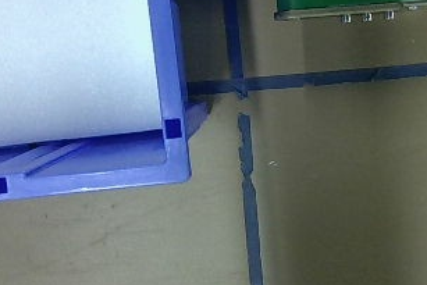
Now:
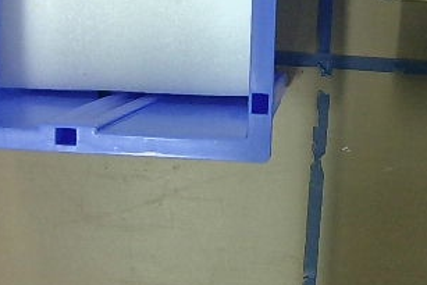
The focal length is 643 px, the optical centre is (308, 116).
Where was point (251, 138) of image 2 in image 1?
[169, 161]
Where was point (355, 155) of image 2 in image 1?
[281, 167]
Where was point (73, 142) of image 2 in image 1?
[4, 190]
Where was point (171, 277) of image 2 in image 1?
out of view
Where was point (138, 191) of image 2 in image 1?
[81, 234]
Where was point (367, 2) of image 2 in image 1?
[270, 26]
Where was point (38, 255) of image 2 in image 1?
out of view
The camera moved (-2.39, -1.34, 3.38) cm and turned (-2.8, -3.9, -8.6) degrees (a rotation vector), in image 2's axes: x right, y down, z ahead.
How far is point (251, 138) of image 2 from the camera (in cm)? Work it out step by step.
Same point in image 1: (169, 161)
Lens distortion: small
With the camera's turn undone = (169, 161) rotated by (2.8, 3.9, 8.6) degrees = (212, 112)
Disparity in x = 212 - 251 = -39 px
Pixels from centre = 212 - 308 = -96 px
Depth = (focal length · move right - pixels from centre · move ahead) / disparity = (643 · (-2.39) - (-96) · 3.38) / (-39) = (-1536.77 - (-324.48)) / (-39) = -1212.29 / (-39) = 31.1 cm
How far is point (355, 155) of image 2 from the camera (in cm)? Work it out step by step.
Same point in image 1: (281, 167)
Lens distortion: small
With the camera's turn undone = (281, 167) rotated by (2.8, 3.9, 8.6) degrees = (320, 134)
Disparity in x = 320 - 355 = -35 px
Pixels from centre = 320 - 308 = 12 px
Depth = (focal length · move right - pixels from centre · move ahead) / disparity = (643 · (-2.39) - 12 · 3.38) / (-35) = (-1536.77 - 40.56) / (-35) = -1577.33 / (-35) = 45.1 cm
